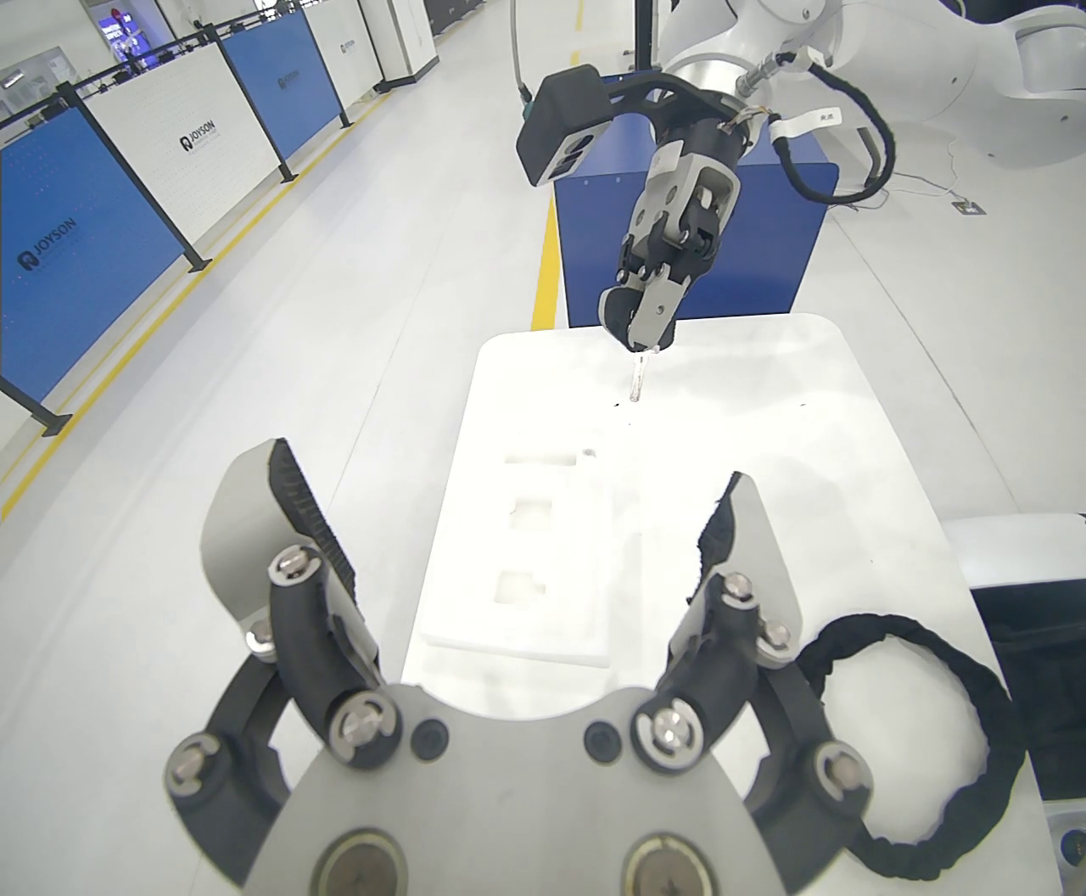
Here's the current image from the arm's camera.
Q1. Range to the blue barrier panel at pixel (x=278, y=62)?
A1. 3399 mm

